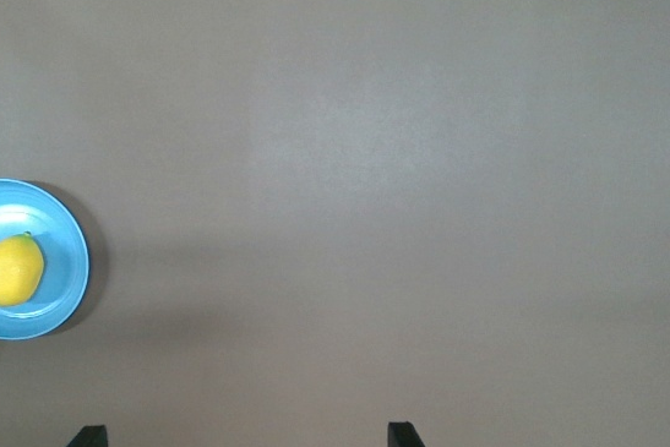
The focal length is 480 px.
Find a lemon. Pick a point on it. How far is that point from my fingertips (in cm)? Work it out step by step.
Where the fingertips would meet: at (249, 430), depth ≈ 16.4 cm
Lemon: at (12, 267), depth ≈ 53.7 cm
Forward = object depth − fingertip depth = 53.7 − 16.4 = 37.3 cm
Right of the fingertips ≈ -29.5 cm
Down from the fingertips ≈ -4.9 cm
Straight-line distance = √(forward² + right² + down²) = √(37.3² + (-29.5)² + (-4.9)²) = 47.8 cm
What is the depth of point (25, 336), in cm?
59.1
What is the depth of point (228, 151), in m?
0.582
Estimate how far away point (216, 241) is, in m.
0.599
